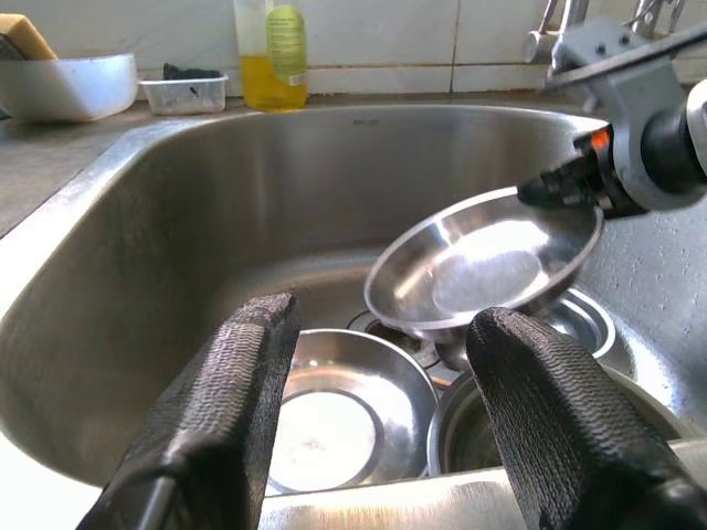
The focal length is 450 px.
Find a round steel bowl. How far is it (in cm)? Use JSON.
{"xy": [489, 251], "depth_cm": 37.6}
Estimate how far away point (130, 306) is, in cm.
28.1
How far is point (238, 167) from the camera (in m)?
0.458
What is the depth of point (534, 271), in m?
0.336
